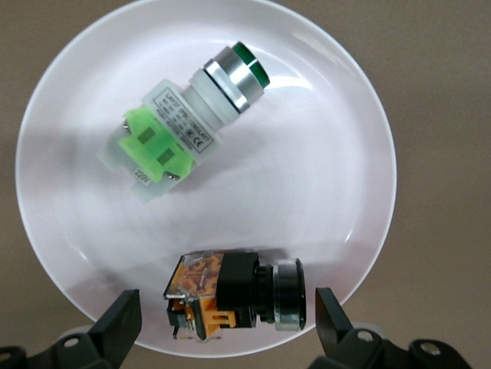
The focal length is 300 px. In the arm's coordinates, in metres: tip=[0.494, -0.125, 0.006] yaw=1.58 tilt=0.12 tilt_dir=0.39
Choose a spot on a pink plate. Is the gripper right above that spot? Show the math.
Pink plate: pixel (345, 154)
Where the gripper would land: (227, 293)
Offset right in the image ≈ 0.064 m
Offset up in the image ≈ 0.075 m
Image right, in the arm's axes = (cos(yaw), sin(yaw)) = (cos(1.58), sin(1.58)) = (-0.009, 1.000)
Image up, in the arm's axes = (-sin(yaw), cos(yaw)) = (-1.000, -0.009)
Move = offset right × image right + offset up × image up = 0.064 × (-0.009, 1.000) + 0.075 × (-1.000, -0.009) = (-0.076, 0.063) m
New position = tip + move = (0.494, -0.125) + (-0.076, 0.063) = (0.418, -0.062) m
Length of the move = √((-0.076)² + 0.063²) = 0.099 m
Lined up (within 0.02 m)? 0.099 ≥ 0.02, so no
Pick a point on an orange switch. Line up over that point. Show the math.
Orange switch: pixel (234, 295)
Where the gripper would land: (227, 293)
Offset right in the image ≈ 0.004 m
Offset up in the image ≈ 0.013 m
Image right, in the arm's axes = (cos(yaw), sin(yaw)) = (cos(1.58), sin(1.58)) = (-0.009, 1.000)
Image up, in the arm's axes = (-sin(yaw), cos(yaw)) = (-1.000, -0.009)
Move = offset right × image right + offset up × image up = 0.004 × (-0.009, 1.000) + 0.013 × (-1.000, -0.009) = (-0.013, 0.004) m
New position = tip + move = (0.494, -0.125) + (-0.013, 0.004) = (0.481, -0.121) m
Length of the move = √((-0.013)² + 0.004²) = 0.014 m
Lined up before the move (within 0.02 m)? 0.014 < 0.02, so yes
